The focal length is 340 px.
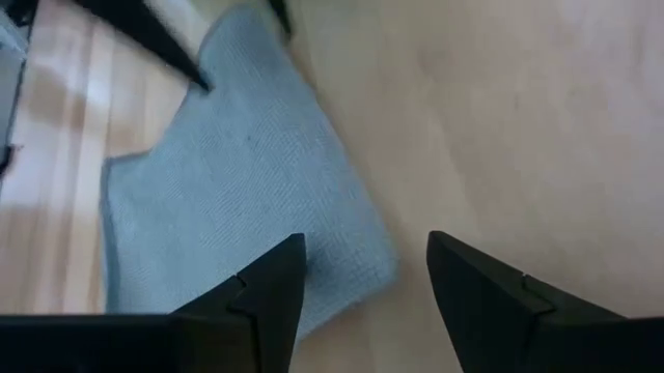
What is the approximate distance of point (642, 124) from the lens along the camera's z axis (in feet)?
0.30

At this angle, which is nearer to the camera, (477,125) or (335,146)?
(477,125)

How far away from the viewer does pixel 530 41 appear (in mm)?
114

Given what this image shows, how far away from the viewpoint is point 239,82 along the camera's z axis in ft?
0.57

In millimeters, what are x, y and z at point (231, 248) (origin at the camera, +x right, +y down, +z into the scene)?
(-47, 28, 158)

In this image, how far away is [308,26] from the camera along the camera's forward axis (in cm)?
17.5

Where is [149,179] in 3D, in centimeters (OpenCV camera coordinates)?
(-11.0, -0.5, 20.3)

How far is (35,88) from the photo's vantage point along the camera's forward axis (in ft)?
1.31

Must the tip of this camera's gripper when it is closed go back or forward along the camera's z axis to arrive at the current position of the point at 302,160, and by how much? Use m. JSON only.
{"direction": "forward", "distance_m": 0.039}

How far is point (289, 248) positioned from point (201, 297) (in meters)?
0.03

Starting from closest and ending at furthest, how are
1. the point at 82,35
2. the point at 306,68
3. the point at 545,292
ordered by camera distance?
1. the point at 545,292
2. the point at 306,68
3. the point at 82,35

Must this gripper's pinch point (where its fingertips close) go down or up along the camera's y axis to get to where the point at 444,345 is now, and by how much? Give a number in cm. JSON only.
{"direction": "down", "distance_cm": 3.1}

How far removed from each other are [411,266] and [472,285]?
0.04 m

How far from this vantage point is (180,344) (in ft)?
0.12

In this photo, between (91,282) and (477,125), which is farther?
(91,282)

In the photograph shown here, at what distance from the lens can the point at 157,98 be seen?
0.24 meters

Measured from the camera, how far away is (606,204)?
9.3cm

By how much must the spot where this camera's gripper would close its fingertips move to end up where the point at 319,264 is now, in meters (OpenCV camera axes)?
(-0.015, 0.011, 0.022)

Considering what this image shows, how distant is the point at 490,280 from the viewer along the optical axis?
0.233 feet

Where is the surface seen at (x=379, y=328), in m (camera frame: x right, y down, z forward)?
(0.017, 0.050, 0.118)

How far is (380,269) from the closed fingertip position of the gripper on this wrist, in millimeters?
17

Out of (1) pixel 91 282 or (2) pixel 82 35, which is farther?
(2) pixel 82 35

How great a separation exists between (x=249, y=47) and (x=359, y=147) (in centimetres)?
8.4

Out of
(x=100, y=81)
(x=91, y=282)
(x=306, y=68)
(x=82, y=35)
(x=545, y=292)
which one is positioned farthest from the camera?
(x=82, y=35)

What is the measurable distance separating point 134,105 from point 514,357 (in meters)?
0.28

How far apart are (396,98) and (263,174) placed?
6.9 centimetres

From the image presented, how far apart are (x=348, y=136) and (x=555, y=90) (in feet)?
0.25
